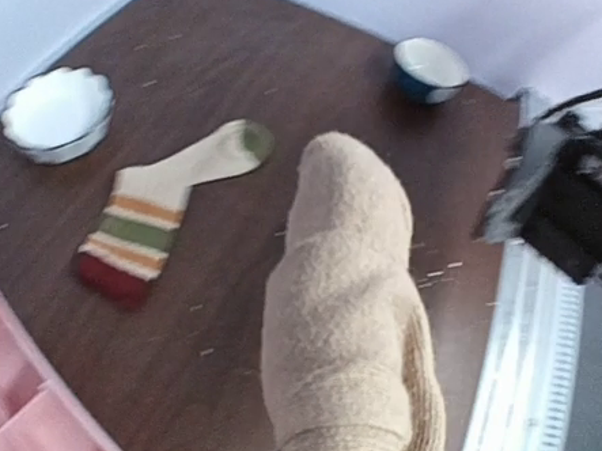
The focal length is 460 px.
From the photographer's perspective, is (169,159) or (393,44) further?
(393,44)

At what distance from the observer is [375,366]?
78 mm

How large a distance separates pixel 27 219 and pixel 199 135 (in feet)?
0.779

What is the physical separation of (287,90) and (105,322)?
15.82 inches

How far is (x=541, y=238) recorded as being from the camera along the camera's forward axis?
0.225m

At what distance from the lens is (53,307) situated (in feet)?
1.391

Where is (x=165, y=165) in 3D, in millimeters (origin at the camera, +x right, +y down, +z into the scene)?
(-160, -70, 518)

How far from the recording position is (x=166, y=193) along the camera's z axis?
1.675 ft

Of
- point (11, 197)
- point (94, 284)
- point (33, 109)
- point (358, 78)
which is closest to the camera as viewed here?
point (94, 284)

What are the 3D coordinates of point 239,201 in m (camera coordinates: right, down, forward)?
(-0.071, -0.028, 0.530)

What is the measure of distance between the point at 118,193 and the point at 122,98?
0.160 meters

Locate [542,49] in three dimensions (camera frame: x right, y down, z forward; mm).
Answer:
(431, -318, 701)

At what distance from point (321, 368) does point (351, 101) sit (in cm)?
61.6

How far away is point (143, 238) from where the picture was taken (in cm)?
48.1

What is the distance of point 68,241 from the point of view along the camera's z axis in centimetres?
46.3

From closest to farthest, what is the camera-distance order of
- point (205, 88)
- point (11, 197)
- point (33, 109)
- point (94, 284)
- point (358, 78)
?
point (94, 284)
point (11, 197)
point (33, 109)
point (205, 88)
point (358, 78)

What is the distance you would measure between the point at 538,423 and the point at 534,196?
0.370 metres

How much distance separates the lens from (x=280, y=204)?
1.766ft

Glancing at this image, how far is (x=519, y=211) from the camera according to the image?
8.70 inches

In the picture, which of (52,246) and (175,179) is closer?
(52,246)

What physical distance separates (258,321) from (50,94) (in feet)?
1.316

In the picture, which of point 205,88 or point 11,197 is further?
point 205,88

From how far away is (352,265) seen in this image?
92 millimetres
